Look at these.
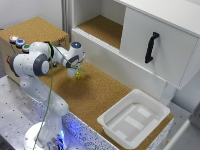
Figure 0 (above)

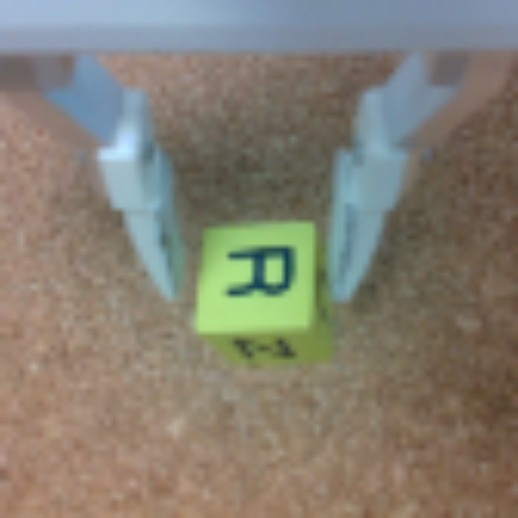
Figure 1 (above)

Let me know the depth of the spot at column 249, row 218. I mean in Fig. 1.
approx. 9.1 in

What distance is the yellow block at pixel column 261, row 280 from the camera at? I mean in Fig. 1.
approx. 7.0 in

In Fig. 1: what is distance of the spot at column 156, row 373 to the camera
approx. 8.4 in

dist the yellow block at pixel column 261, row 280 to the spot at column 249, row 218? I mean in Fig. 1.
approx. 2.3 in

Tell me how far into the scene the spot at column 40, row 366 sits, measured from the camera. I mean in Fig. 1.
approx. 8.9 in

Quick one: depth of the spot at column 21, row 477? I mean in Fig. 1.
approx. 8.3 in

